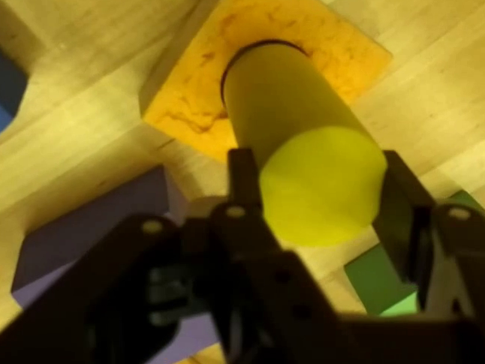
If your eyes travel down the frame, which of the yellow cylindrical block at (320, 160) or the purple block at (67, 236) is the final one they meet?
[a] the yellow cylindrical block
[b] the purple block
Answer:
b
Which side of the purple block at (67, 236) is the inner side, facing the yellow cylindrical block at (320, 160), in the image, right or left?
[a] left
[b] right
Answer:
b
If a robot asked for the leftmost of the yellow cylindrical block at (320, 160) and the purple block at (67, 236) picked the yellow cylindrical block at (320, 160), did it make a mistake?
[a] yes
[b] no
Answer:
a
